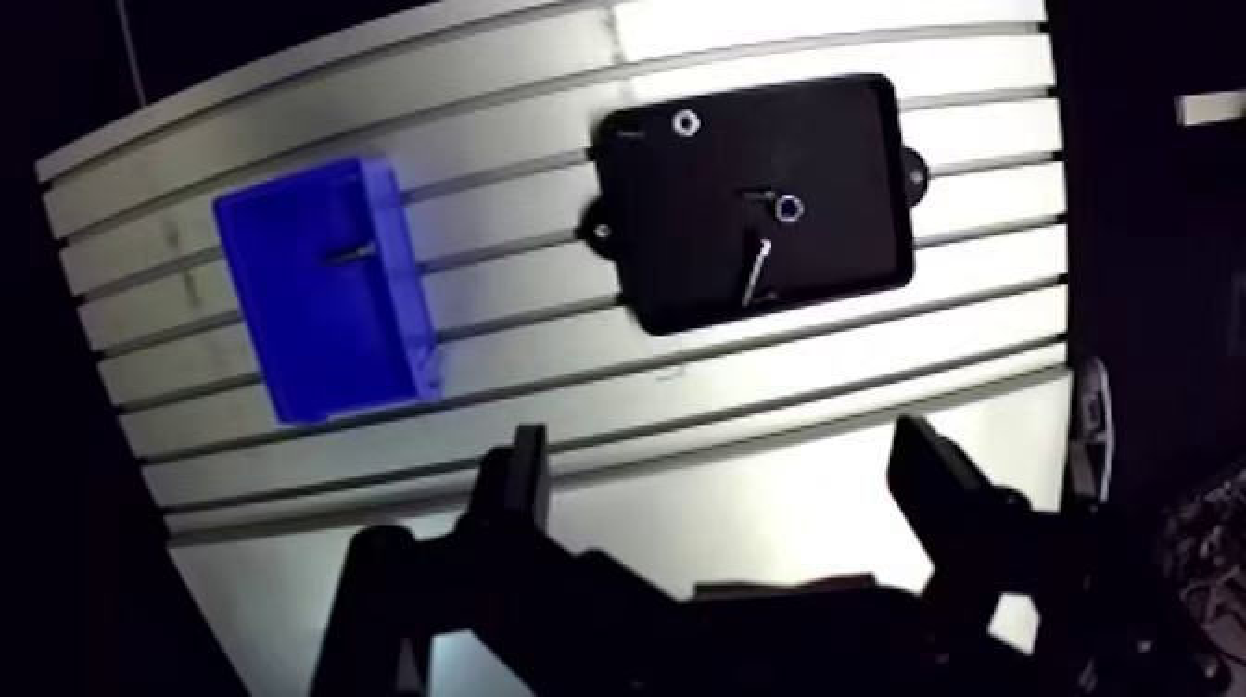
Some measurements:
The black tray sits 45 cm from the camera.
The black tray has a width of 15 cm.
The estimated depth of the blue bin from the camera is 48 cm.
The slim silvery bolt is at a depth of 46 cm.
